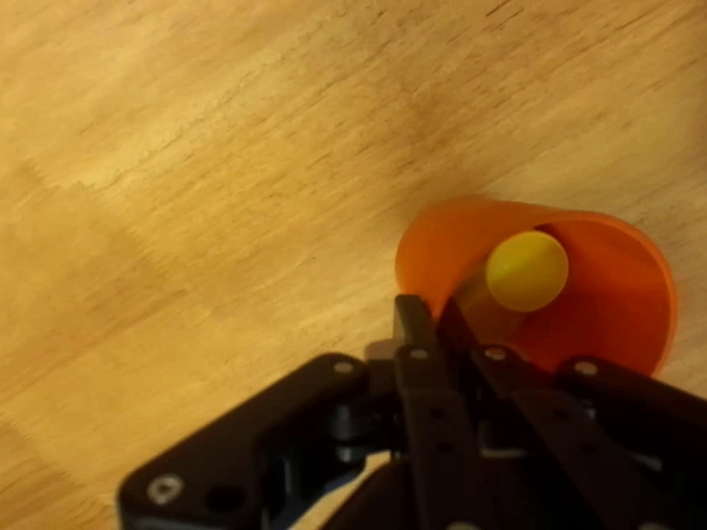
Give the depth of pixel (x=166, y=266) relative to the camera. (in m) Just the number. 0.274
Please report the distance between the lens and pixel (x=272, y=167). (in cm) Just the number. 25.1
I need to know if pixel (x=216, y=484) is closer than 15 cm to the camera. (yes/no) yes
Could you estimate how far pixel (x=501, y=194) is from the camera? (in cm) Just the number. 25.7
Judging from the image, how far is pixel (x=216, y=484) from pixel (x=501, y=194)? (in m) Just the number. 0.205
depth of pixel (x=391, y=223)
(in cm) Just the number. 26.3
